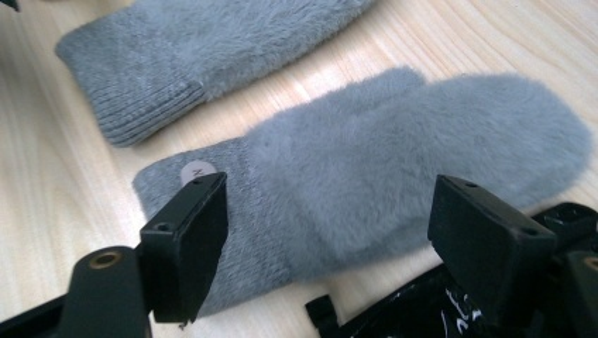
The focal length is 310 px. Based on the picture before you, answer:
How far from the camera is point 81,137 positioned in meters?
0.196

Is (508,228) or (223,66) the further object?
(223,66)

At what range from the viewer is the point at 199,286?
7.6 cm

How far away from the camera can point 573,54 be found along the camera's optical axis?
0.196m

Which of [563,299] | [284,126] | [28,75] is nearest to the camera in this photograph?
[563,299]

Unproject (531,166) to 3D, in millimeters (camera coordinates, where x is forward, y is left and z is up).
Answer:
(151, -115, 1)

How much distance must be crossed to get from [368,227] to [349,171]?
0.028 m

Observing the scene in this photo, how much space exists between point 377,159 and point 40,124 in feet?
0.711

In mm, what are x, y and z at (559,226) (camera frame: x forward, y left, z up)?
(152, -131, -29)

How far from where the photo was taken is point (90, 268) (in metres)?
0.060

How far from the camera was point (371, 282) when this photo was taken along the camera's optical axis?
15.8 cm

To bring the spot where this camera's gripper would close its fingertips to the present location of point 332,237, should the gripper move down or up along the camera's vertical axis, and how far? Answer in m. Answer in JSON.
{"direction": "down", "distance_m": 0.024}

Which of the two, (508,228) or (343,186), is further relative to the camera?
(343,186)

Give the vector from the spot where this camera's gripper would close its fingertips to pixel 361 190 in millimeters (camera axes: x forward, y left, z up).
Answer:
(31, -21, -4)

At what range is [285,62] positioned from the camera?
19.5 cm

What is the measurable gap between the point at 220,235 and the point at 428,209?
0.325 ft

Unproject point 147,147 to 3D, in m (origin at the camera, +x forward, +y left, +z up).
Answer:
(0.191, 0.095, 0.014)

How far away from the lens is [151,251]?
2.56 inches

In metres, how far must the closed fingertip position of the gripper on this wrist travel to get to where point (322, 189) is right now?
0.032

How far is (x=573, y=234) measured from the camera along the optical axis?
0.149 metres

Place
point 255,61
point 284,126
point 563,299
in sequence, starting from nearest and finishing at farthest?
point 563,299
point 284,126
point 255,61

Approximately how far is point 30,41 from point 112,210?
0.510ft

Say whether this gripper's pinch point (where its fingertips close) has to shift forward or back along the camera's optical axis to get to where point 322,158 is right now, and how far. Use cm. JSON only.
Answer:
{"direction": "forward", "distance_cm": 3.9}

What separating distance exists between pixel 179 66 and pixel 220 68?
0.93 inches

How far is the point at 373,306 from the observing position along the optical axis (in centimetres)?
15.1

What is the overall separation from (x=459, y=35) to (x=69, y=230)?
0.273 metres
